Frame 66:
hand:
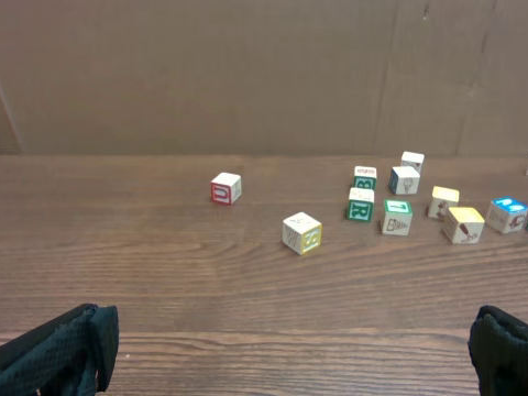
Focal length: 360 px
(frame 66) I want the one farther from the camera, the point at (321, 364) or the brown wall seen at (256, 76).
The brown wall seen at (256, 76).
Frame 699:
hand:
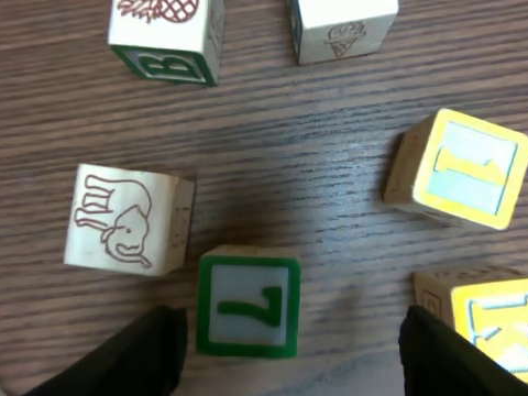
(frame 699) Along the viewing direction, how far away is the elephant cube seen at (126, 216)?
10.8cm.
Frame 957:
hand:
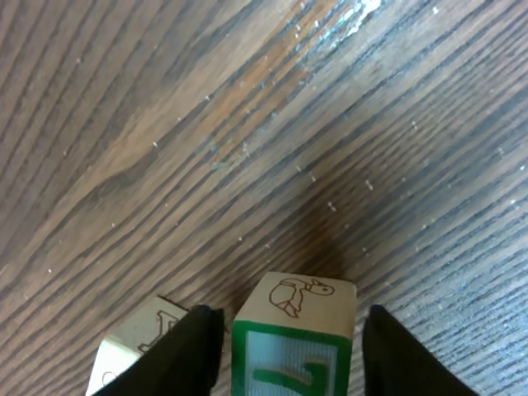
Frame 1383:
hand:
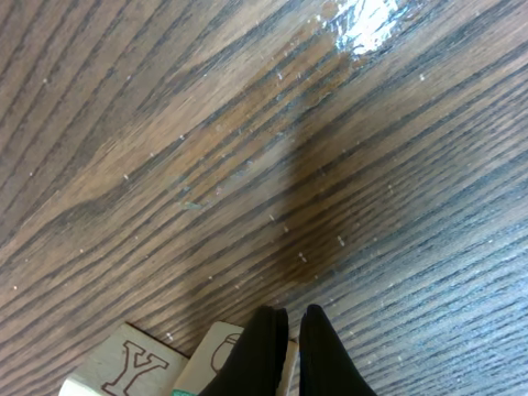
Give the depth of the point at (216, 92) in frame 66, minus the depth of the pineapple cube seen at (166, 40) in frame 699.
48.9cm.
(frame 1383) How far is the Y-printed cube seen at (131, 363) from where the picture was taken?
11.7cm.
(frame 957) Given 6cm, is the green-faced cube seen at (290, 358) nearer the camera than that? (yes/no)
No.
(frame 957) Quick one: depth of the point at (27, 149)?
13.6cm.
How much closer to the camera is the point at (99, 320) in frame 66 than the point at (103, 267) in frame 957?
4.5cm.
